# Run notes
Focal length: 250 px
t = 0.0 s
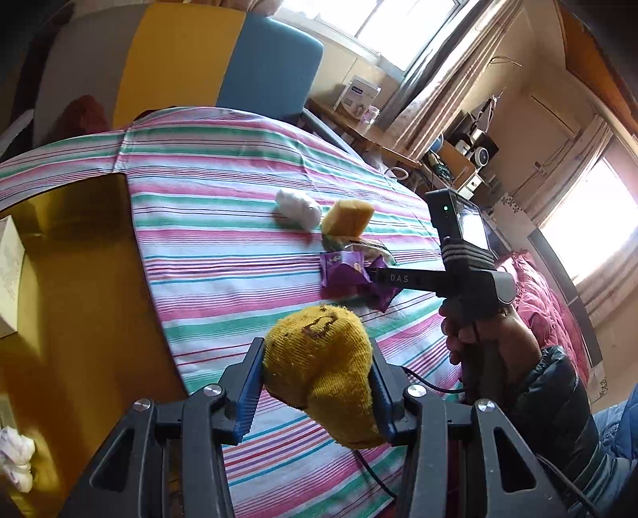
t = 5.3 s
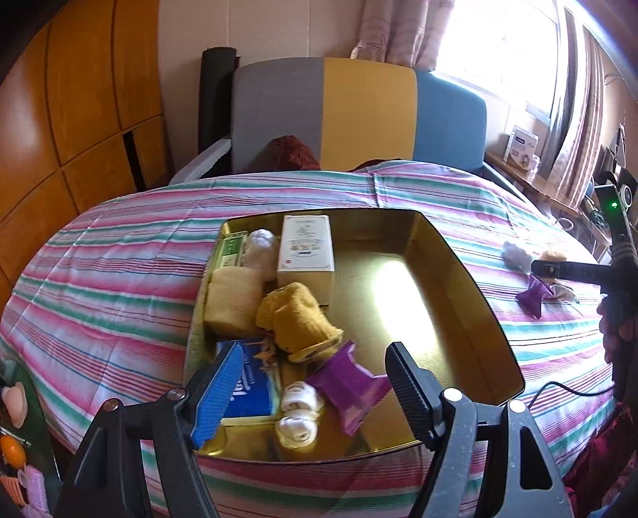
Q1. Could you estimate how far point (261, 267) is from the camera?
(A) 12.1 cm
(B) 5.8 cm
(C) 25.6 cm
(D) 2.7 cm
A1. C

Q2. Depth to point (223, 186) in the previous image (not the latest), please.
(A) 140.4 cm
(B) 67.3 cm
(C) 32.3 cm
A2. C

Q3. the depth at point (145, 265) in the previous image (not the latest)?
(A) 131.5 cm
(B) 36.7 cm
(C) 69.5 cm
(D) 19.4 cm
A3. D

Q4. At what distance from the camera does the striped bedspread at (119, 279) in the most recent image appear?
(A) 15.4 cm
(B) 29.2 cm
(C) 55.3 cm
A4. B

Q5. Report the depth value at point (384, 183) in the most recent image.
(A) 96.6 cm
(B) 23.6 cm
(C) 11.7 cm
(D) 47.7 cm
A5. D

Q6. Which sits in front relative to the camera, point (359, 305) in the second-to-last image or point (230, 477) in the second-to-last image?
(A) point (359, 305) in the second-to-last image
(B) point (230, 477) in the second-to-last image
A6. B

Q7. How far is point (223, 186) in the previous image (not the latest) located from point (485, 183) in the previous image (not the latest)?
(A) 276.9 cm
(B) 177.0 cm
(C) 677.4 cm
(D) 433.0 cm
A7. A

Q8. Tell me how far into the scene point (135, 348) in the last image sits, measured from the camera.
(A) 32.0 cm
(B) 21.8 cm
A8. B

